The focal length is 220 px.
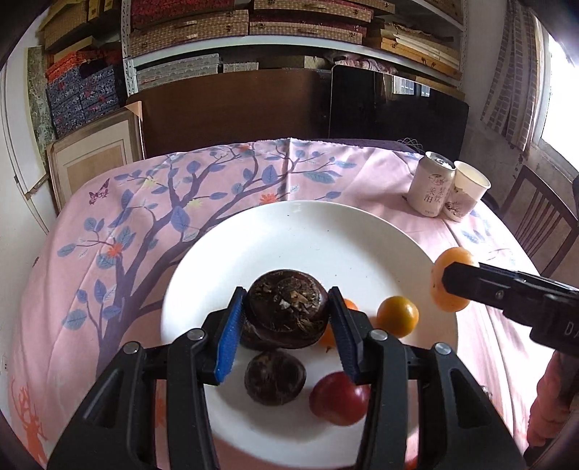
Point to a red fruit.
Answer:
[338, 397]

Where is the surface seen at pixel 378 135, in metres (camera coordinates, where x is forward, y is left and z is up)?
(0.954, -0.455, 0.507)

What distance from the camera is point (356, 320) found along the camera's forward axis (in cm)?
8.8

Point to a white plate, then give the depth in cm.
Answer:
(307,238), 24.5 cm

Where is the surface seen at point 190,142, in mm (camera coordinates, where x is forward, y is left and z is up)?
(878, 435, 435)

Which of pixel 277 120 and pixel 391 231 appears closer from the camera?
pixel 391 231

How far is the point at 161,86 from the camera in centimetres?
69.3

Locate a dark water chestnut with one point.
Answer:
[287,312]

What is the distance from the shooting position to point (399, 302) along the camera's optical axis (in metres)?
0.154

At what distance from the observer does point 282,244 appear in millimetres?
237

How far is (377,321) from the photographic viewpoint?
0.537ft

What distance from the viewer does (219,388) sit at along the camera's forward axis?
130 mm

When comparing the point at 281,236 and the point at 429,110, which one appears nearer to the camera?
the point at 281,236

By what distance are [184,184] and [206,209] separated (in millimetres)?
82

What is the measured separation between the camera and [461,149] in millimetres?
1062

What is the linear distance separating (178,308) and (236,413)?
9.2 cm

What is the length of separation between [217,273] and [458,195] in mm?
353

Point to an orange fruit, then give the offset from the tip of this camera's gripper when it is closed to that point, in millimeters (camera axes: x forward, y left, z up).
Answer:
(437, 278), offset (-19, -92, 10)

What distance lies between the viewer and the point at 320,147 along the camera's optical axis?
0.434 metres

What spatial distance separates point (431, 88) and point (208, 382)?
1356 mm

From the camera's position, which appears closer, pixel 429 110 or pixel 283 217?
pixel 283 217
